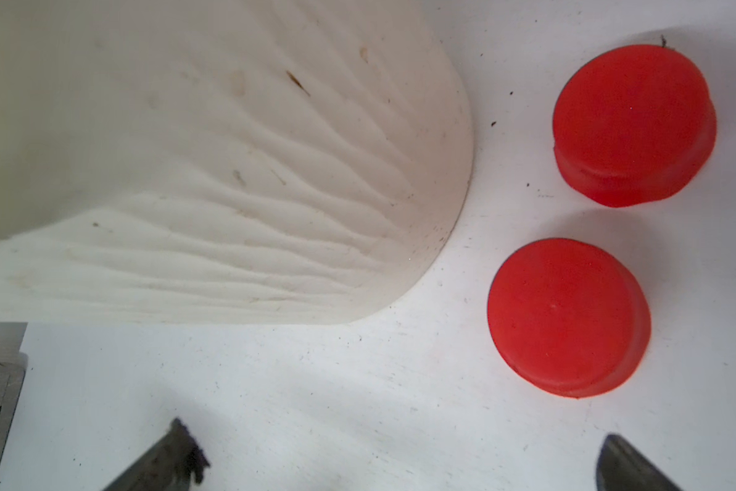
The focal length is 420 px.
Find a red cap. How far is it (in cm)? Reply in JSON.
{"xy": [568, 307], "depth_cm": 18.6}
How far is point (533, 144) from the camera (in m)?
0.246
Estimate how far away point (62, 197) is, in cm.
10.0
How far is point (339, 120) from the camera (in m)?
0.156
